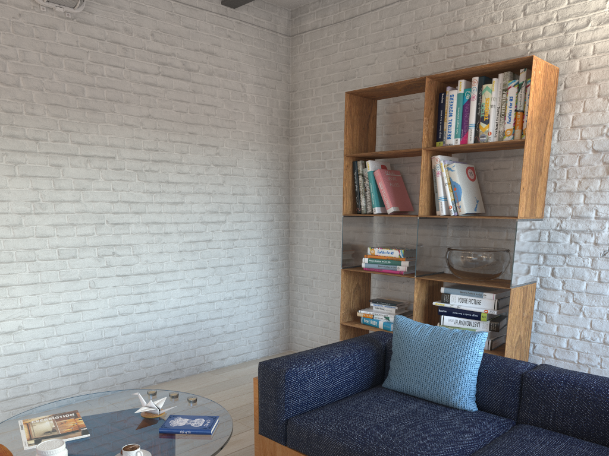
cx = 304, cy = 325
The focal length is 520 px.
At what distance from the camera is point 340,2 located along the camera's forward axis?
4074 millimetres

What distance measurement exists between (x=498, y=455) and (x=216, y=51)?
11.8 feet

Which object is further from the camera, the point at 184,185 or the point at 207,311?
the point at 207,311

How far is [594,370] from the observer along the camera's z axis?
316 cm

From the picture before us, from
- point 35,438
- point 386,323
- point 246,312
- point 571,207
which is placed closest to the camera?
point 35,438

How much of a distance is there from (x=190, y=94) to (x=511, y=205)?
2472 mm

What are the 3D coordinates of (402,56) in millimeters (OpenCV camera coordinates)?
(710, -1945, 3761)

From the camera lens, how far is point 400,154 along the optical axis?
3.60 metres

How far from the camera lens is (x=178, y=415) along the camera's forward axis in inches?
94.6

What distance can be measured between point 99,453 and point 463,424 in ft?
5.20

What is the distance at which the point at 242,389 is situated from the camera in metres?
4.03

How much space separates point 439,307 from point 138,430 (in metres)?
2.06

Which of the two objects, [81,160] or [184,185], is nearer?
[81,160]

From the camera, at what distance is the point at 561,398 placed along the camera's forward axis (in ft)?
7.62

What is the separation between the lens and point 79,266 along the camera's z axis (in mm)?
3543

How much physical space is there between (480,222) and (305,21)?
7.70ft

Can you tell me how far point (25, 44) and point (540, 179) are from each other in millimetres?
3174

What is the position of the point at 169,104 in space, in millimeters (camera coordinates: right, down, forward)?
(-994, -1621, 3810)

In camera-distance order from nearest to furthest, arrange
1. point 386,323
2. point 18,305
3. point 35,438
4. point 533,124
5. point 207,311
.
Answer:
point 35,438 → point 533,124 → point 18,305 → point 386,323 → point 207,311

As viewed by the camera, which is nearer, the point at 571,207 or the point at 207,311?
the point at 571,207

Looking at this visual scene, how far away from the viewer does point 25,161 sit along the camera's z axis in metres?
3.21

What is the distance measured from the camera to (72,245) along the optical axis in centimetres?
349

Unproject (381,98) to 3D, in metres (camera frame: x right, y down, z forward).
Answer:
(0.57, -1.67, 3.83)
